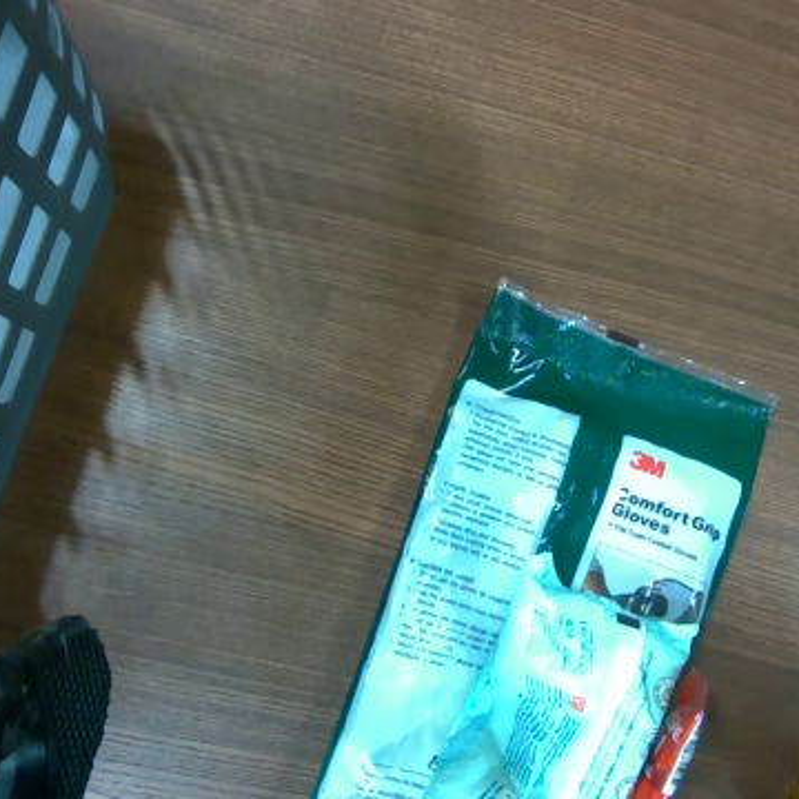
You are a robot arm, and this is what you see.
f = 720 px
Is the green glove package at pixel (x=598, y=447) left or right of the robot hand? That's right.
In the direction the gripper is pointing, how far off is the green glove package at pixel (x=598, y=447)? Approx. 0.193 m.
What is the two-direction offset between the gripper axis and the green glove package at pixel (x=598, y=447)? Move 0.048 m right and 0.079 m down.
